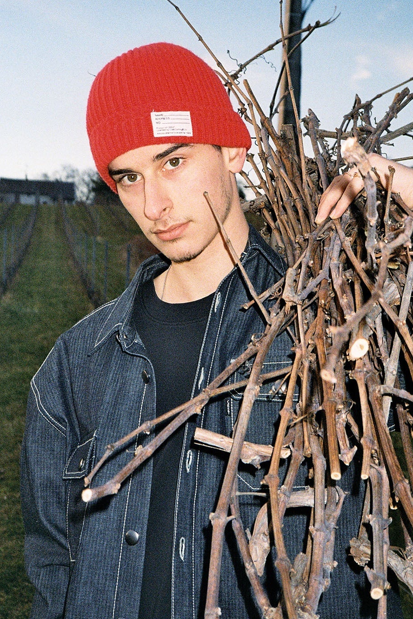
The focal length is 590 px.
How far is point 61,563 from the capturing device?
1888 mm

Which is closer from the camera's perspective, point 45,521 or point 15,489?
point 45,521

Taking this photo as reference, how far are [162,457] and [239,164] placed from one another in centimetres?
97

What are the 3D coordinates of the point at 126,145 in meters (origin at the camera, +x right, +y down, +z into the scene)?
(-0.24, -0.49, 1.75)

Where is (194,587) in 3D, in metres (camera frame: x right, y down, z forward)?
(-0.03, 0.72, 1.59)

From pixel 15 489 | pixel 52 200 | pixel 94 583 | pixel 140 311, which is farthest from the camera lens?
pixel 52 200

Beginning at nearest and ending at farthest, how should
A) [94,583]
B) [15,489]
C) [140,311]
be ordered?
[94,583], [140,311], [15,489]

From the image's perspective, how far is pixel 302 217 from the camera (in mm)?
1627

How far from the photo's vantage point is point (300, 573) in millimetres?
1041

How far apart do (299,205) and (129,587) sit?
3.75 feet

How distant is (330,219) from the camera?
4.58 ft

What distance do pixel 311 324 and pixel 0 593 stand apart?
6.20 m

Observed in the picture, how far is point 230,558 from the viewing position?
1.56 m

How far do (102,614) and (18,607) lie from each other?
5054mm

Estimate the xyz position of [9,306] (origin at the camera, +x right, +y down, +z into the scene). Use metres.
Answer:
(-5.38, -0.10, 16.52)

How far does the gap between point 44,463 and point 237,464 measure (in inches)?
43.2

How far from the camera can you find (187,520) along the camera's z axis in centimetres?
163

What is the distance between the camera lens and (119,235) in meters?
29.7

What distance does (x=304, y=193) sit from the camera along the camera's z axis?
5.44 feet

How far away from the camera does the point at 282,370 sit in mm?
1253

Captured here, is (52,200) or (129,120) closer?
(129,120)

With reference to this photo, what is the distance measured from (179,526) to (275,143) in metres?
1.15

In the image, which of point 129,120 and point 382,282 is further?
point 129,120
